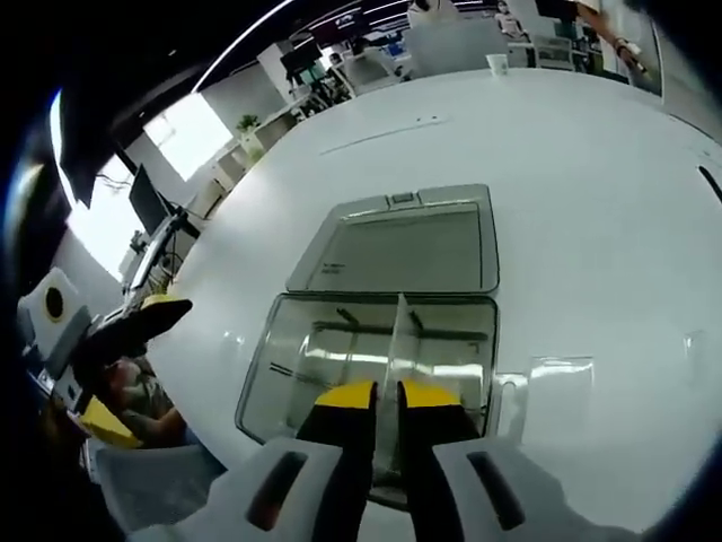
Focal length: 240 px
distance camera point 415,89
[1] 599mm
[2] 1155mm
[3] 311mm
[1] 599mm
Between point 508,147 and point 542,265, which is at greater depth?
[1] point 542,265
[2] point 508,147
[2] point 508,147
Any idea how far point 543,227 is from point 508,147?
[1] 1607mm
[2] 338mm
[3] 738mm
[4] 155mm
[4] 155mm
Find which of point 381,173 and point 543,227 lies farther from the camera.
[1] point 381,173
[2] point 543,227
[1] point 381,173
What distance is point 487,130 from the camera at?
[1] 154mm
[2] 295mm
[2] 295mm
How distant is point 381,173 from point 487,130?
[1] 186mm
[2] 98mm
[1] 186mm
